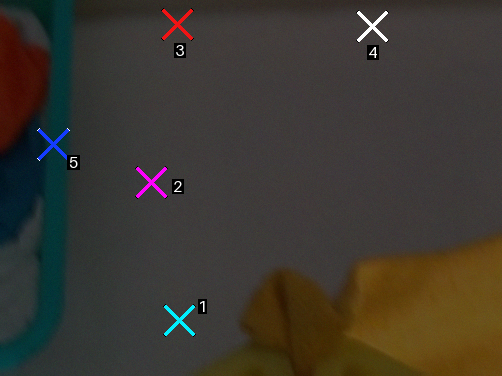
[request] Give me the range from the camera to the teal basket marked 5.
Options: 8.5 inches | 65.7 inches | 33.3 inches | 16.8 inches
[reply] 16.8 inches
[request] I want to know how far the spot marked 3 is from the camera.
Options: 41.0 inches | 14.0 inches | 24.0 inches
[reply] 24.0 inches
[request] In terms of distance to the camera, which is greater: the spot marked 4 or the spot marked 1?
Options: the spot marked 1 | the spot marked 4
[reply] the spot marked 4
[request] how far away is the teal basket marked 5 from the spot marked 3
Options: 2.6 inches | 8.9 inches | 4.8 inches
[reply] 8.9 inches
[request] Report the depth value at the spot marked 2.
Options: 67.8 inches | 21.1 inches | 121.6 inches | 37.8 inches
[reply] 21.1 inches
